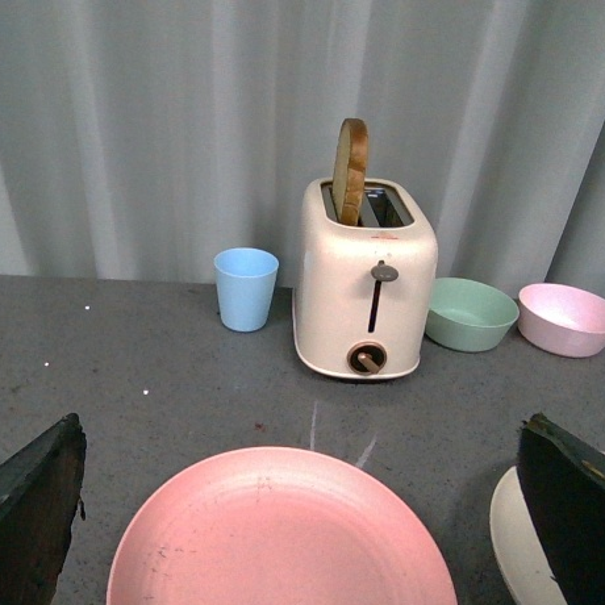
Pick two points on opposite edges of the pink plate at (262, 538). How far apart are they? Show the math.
True span ≈ 22.1 cm
Edge pixels: (121, 539), (432, 539)
Apparent span = 432 - 121 = 311 px
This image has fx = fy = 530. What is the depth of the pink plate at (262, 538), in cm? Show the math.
Distance from the camera = focal length × true span / apparent span = 530 × 22.1 / 311 = 37.7 cm
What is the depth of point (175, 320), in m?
0.668
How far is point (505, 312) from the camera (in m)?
0.660
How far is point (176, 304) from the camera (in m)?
0.701
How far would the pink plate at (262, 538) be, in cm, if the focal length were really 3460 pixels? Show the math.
Distance from the camera = focal length × true span / apparent span = 3460 × 22.1 / 311 = 245.9 cm
